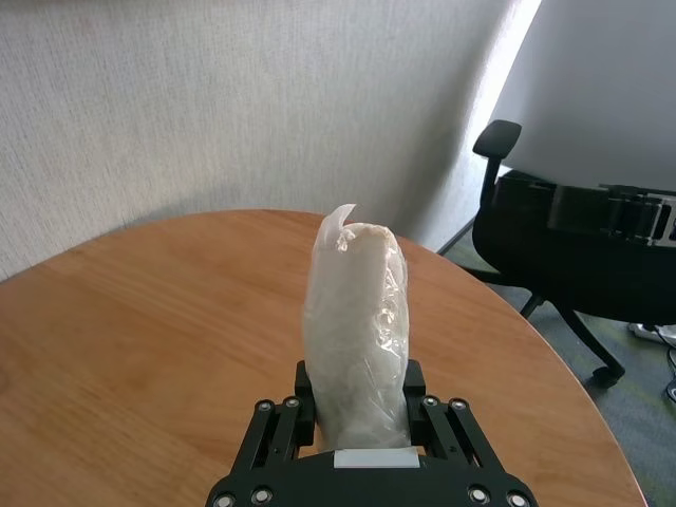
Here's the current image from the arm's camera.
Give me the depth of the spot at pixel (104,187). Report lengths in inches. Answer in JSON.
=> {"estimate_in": 17.6}
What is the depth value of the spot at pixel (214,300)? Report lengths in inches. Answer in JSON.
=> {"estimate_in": 16.0}
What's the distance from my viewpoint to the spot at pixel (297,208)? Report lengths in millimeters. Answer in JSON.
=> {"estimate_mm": 743}
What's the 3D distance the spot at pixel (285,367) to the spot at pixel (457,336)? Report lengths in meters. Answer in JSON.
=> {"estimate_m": 0.163}
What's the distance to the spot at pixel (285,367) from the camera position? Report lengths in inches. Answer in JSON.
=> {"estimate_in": 14.0}
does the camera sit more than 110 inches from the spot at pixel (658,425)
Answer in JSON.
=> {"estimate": false}
